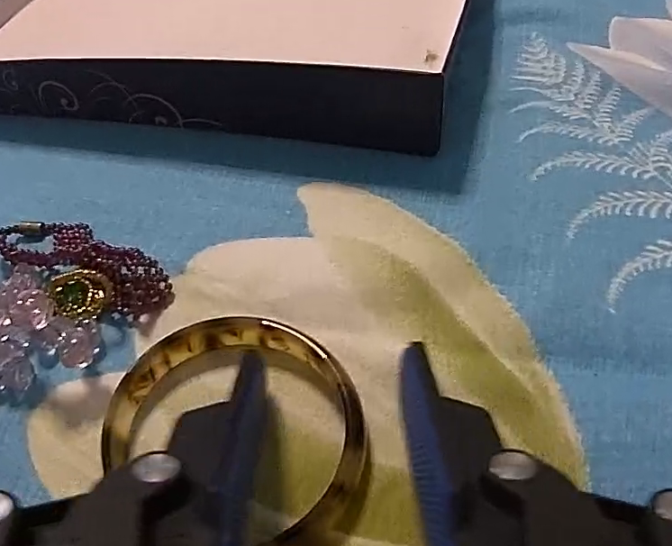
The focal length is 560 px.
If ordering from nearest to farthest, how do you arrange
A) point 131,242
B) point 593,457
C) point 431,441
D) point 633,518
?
1. point 633,518
2. point 431,441
3. point 593,457
4. point 131,242

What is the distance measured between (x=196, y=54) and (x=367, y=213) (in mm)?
127

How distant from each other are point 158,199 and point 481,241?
105mm

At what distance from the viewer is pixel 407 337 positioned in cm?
13.8

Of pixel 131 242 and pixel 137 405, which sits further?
pixel 131 242

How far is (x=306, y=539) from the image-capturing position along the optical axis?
0.359ft

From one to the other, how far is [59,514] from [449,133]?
0.533 ft

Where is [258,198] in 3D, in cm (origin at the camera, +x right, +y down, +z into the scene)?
(-2.5, -2.3, 17.3)

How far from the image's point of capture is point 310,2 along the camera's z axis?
25.0 cm

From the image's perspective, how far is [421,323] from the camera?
0.140 m

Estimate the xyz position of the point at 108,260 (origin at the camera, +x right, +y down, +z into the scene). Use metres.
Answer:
(-0.068, -0.003, 0.157)

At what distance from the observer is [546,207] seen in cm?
16.0

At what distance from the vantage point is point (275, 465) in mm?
121

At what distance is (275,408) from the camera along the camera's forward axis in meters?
0.130

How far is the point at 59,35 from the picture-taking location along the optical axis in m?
0.266

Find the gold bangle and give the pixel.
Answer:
(180, 372)

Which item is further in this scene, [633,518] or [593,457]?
[593,457]

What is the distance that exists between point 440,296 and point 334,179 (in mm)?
55
